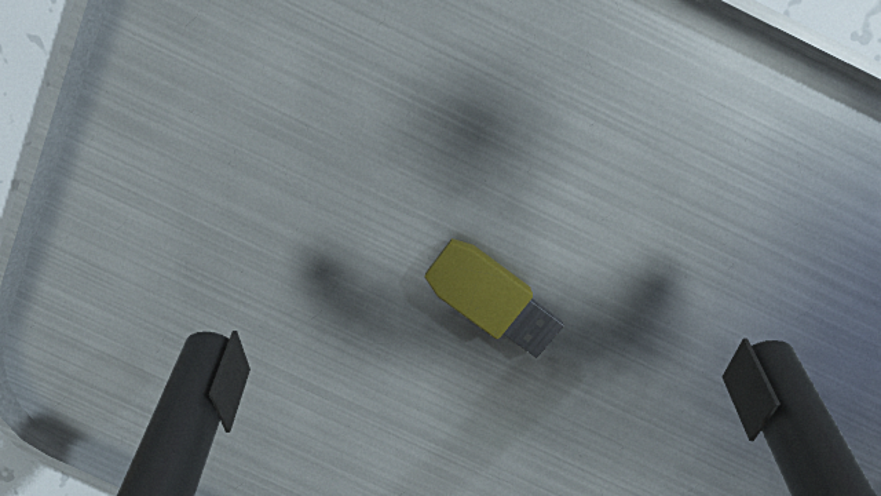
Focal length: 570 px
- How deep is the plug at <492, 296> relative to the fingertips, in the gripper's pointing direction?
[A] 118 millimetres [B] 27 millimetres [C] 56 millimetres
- [B]
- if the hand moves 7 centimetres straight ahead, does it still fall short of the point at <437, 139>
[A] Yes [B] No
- [B]
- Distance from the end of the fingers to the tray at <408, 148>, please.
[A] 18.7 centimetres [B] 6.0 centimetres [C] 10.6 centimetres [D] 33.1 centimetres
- [B]
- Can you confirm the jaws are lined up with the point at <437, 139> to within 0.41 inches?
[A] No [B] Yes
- [A]
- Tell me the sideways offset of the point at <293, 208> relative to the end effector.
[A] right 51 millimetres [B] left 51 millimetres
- [B]
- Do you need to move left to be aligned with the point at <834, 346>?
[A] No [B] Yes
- [A]
